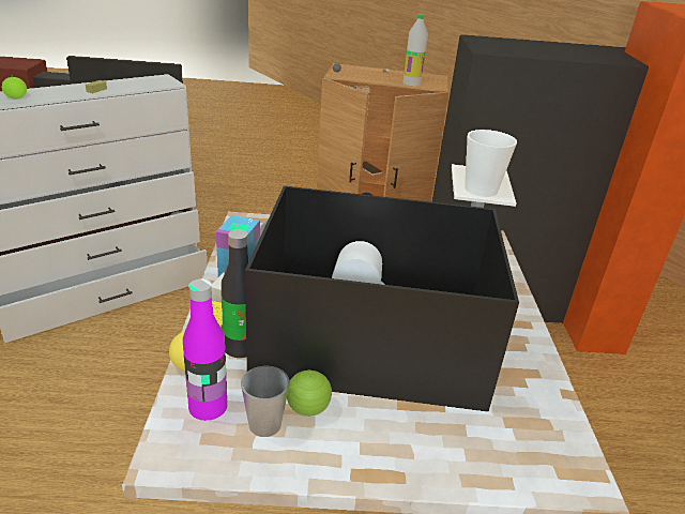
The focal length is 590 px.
Of the bottle @ column 204, row 356 and the cup @ column 487, row 161, the camera is closer to the bottle.
Of the point at column 474, row 235 and the point at column 104, row 376, the camera is closer to the point at column 474, row 235.
Of the point at column 321, row 301 and the point at column 651, row 238, the camera is closer to the point at column 321, row 301.
Of the point at column 19, row 238 and the point at column 231, row 356, the camera is closer to the point at column 231, row 356.
The camera depth at the point at column 496, row 65 is 2011 mm.
